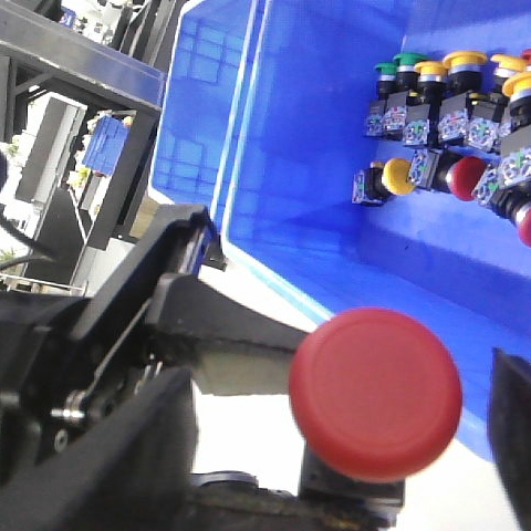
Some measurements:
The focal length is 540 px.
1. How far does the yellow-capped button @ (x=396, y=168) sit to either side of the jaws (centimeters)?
6.3 cm to the right
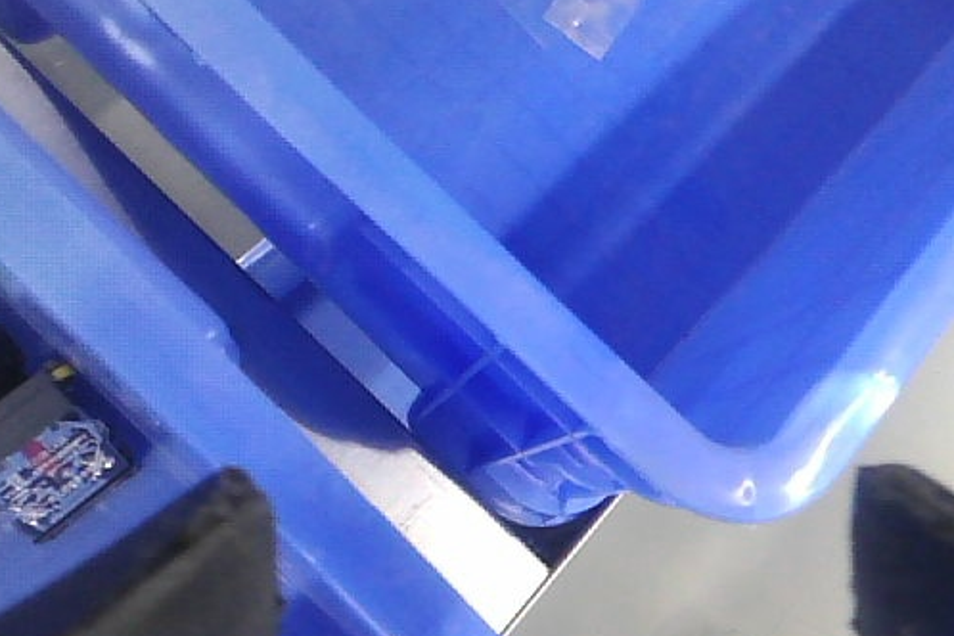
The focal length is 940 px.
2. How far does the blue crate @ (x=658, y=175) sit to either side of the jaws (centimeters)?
4.5 cm to the right
